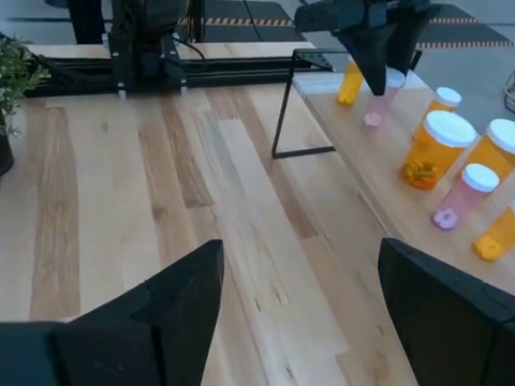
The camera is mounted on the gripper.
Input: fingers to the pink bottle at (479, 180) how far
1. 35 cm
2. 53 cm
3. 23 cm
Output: 3. 23 cm
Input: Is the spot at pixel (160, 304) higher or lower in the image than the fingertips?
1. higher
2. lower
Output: 2. lower
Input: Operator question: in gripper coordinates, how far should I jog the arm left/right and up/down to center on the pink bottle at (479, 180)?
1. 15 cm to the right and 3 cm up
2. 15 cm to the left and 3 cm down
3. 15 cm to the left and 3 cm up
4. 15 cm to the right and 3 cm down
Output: 4. 15 cm to the right and 3 cm down
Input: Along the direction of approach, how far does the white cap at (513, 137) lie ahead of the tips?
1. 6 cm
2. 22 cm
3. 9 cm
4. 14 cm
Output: 2. 22 cm
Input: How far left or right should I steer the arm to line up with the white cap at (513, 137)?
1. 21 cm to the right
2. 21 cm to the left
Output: 1. 21 cm to the right
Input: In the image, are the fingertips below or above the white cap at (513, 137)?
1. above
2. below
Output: 2. below
